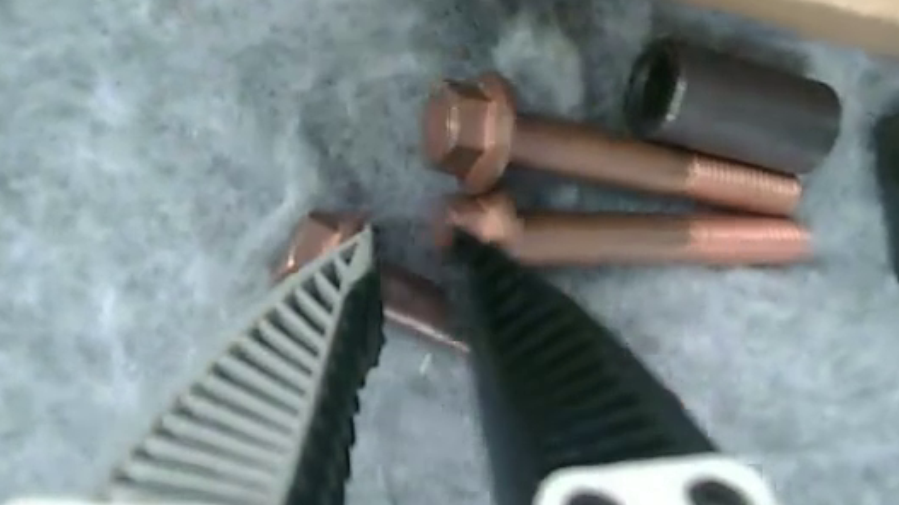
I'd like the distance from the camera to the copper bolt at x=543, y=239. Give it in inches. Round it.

around 5 in

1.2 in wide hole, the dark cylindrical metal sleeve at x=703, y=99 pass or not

yes

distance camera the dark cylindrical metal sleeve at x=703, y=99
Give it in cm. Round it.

around 12 cm

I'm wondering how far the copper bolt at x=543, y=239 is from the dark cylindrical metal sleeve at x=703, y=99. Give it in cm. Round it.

around 3 cm

